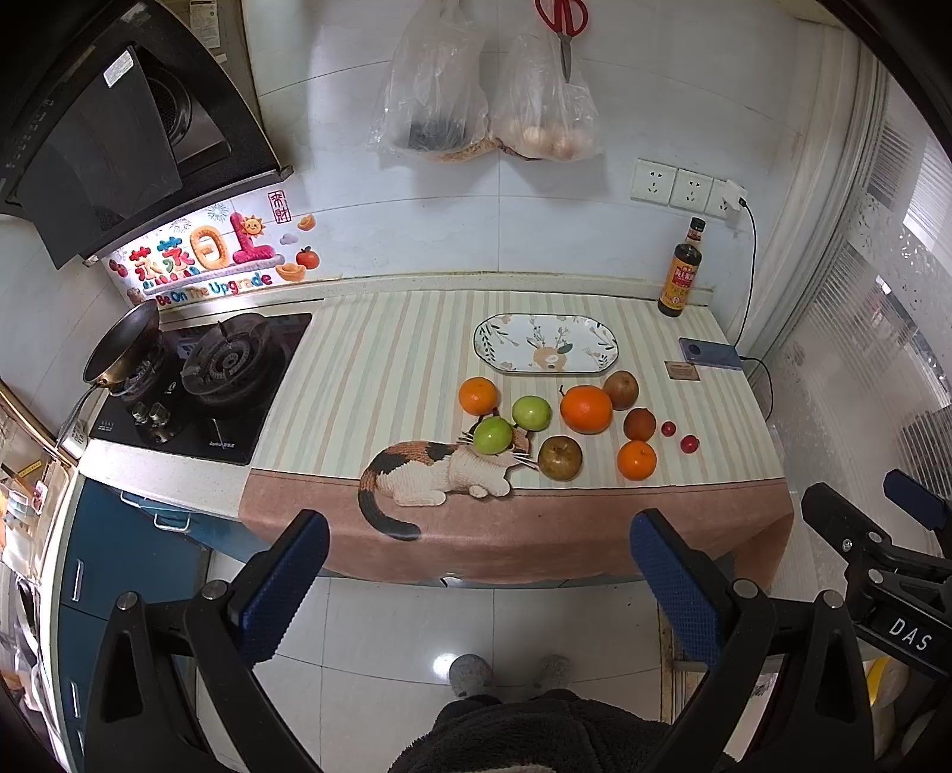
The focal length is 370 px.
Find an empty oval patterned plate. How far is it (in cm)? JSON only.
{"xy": [545, 343], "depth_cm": 68.3}
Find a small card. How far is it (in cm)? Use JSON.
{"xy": [682, 371], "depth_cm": 65.0}
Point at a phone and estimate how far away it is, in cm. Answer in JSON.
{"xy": [711, 355], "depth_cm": 66.7}
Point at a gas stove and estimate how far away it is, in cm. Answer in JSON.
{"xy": [197, 380], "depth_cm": 61.8}
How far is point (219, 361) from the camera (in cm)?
66.9
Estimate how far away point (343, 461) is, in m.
0.551
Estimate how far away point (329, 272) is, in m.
0.767
